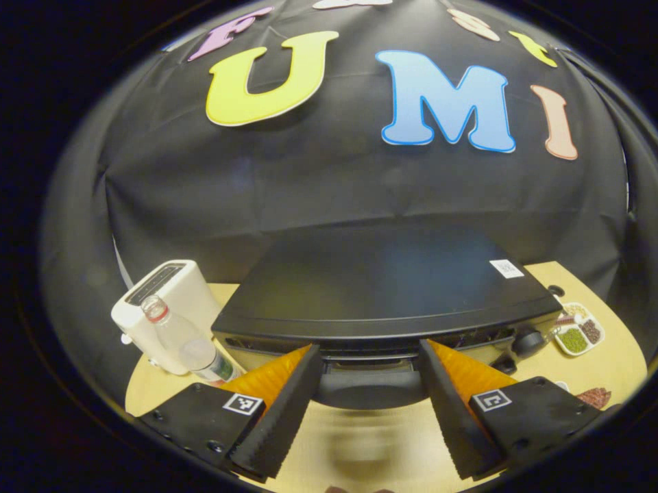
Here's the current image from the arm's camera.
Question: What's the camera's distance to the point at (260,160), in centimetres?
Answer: About 44.0 cm

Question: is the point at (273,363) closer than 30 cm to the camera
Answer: Yep

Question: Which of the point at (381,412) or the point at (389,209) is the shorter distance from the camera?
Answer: The point at (381,412)

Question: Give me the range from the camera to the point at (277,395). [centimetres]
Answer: About 7.9 cm

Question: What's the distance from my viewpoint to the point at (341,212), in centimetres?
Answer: About 48.4 cm

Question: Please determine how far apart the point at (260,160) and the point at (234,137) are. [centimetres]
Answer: About 9.8 cm

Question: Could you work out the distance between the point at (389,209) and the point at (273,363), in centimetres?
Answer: About 43.2 cm

